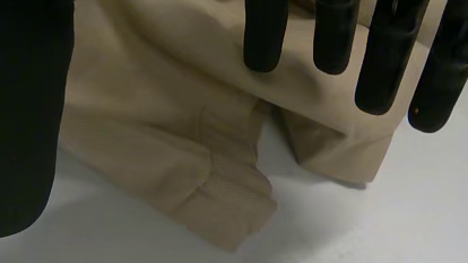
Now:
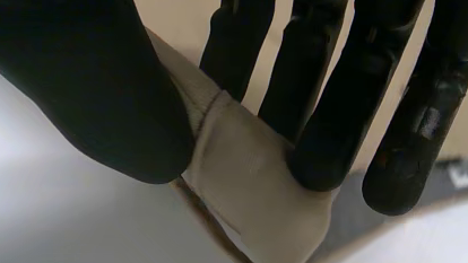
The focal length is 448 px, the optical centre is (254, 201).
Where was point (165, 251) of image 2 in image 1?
[143, 246]
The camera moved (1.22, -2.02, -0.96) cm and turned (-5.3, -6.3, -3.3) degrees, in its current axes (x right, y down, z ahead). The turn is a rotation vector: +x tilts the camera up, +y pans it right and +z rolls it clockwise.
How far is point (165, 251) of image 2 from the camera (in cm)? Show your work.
Same point in image 1: (143, 246)
Lens distortion: small
Corrected for the turn = (143, 246) rotated by (5.3, 6.3, 3.3) degrees = (193, 199)
Shift in y = 199 - 251 = -52 px
Pixels from centre = 199 - 201 = -2 px
Depth = (focal length * move down - pixels from centre * move ahead) / shift = (448 * (-2.02) - (-2) * (-0.96)) / (-52) = (-904.96 - 1.92) / (-52) = -906.88 / (-52) = 17.4 cm
